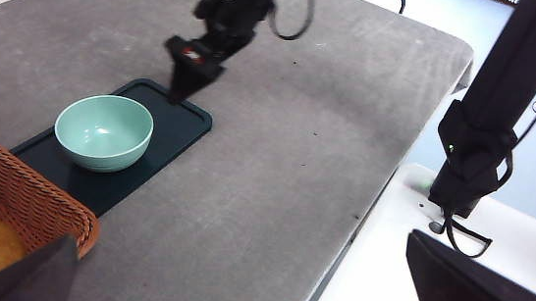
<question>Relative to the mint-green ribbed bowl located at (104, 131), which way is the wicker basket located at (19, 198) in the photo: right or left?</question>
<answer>left</answer>
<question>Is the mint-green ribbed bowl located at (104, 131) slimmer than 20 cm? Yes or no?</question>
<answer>yes</answer>
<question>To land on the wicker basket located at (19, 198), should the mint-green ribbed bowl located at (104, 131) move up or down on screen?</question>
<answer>down</answer>
